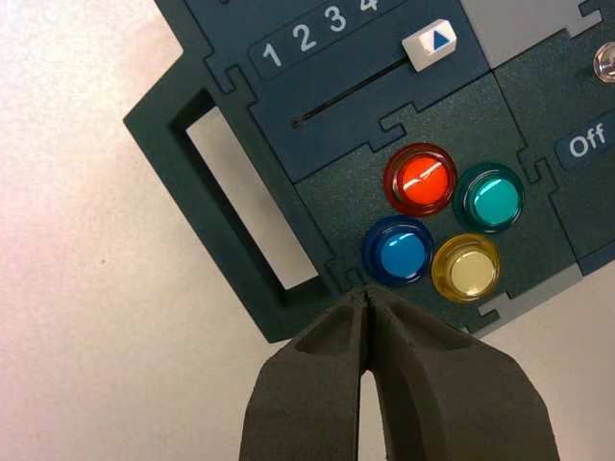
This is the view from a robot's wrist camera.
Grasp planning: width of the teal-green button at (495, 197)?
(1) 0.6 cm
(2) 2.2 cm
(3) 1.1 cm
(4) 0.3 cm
2
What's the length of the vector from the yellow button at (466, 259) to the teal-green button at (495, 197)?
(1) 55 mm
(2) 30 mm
2
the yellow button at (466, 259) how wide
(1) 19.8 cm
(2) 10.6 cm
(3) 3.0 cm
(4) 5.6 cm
3
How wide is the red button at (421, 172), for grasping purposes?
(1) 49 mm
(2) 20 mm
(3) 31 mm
3
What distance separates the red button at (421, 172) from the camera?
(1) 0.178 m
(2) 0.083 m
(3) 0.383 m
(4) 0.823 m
1
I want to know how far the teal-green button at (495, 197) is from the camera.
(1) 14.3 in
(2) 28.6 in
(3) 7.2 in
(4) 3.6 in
3
